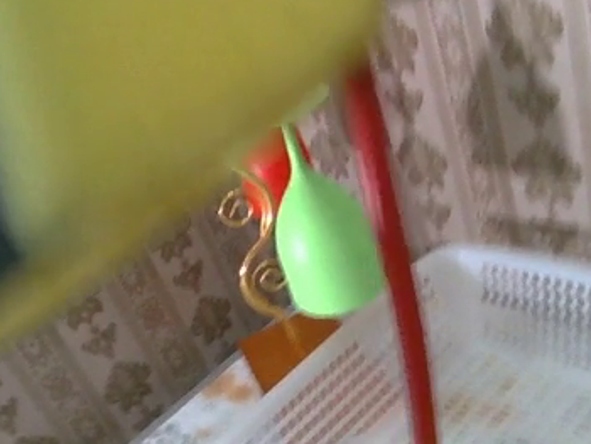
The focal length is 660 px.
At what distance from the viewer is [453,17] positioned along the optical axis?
2.017 ft

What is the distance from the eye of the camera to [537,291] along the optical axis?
0.617 metres

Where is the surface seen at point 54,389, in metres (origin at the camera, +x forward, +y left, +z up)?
(0.734, 0.280, -0.194)

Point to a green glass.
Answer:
(328,247)

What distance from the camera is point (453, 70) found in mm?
645

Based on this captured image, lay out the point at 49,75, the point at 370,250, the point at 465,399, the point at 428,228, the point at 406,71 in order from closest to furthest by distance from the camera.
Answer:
1. the point at 49,75
2. the point at 370,250
3. the point at 465,399
4. the point at 406,71
5. the point at 428,228

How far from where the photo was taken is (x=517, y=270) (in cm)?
62.3

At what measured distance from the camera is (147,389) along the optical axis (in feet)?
2.682

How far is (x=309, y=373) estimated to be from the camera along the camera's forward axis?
1.903ft

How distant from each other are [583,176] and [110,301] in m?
0.518

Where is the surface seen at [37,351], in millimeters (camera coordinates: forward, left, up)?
(715, 292, -147)

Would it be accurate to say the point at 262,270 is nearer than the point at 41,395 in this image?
Yes

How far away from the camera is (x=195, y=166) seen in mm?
46

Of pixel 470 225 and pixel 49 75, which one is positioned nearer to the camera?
pixel 49 75

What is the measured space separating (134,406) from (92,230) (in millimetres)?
822

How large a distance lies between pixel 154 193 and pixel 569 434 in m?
0.596

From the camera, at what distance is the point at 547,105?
0.597 metres

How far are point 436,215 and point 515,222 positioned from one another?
0.100 metres
